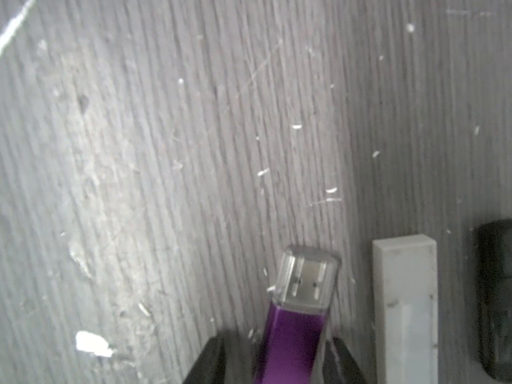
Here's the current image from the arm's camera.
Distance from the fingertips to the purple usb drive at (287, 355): 0.5 cm.
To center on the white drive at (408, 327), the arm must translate right.
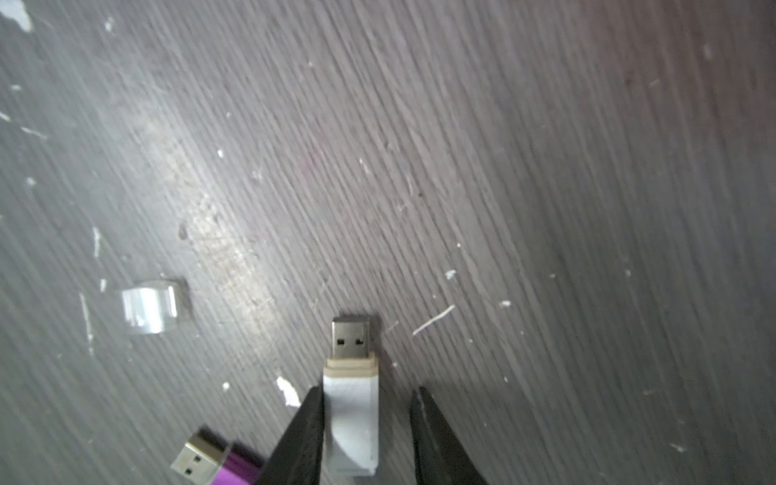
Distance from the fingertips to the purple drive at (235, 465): 5.4 cm.
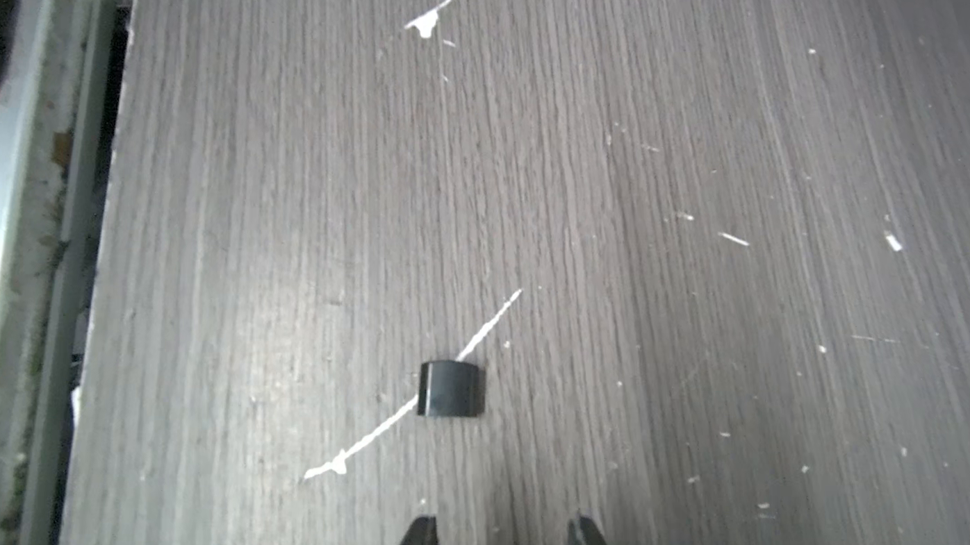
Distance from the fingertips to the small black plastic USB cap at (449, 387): 4.6 cm.
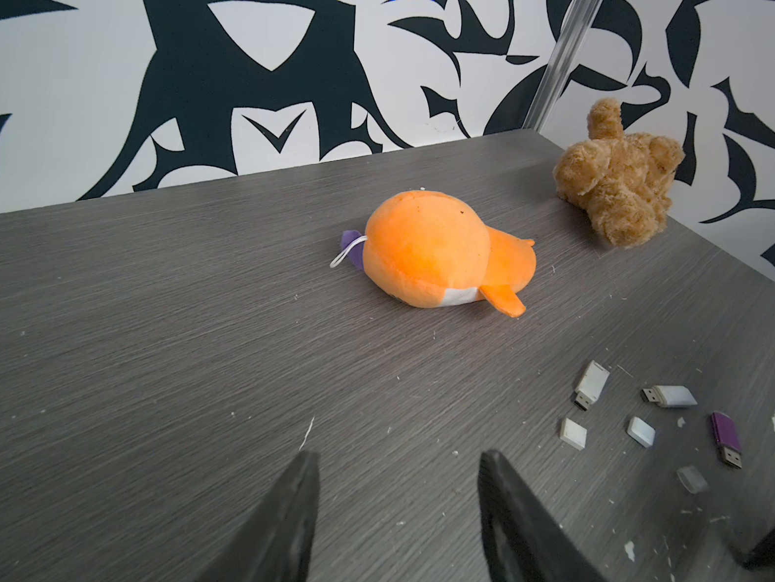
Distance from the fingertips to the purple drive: 37.1 cm.
